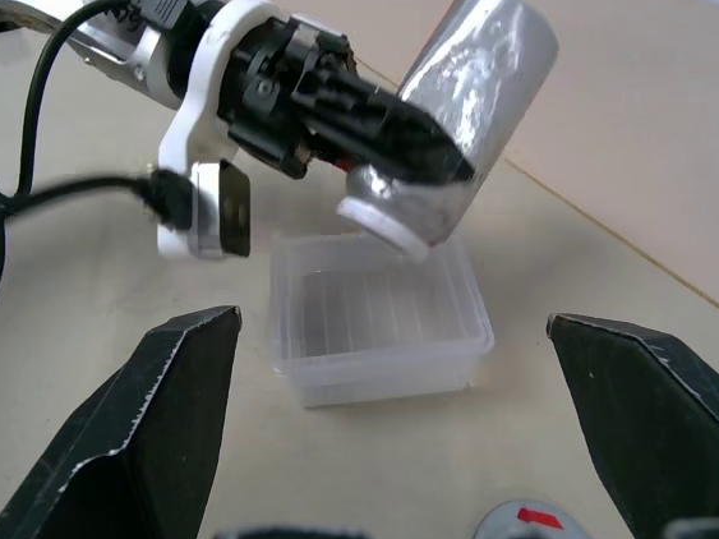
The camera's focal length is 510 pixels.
**Depth of point (259, 88) from the viewer? Measure in mm. Return JSON.**
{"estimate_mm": 200}

**Say the depth of point (376, 219). Measure in mm. Return JSON.**
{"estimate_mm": 202}

**Which one is closer up, point (208, 330) or point (308, 408)? Return JSON.**
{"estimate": "point (208, 330)"}

**How far does point (351, 413) lie from the point of view of this shot? Measure in mm. Return JSON.**
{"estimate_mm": 249}

**Which sits closer to the camera, point (33, 363) or point (405, 84), in this frame? Return JSON.**
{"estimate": "point (405, 84)"}

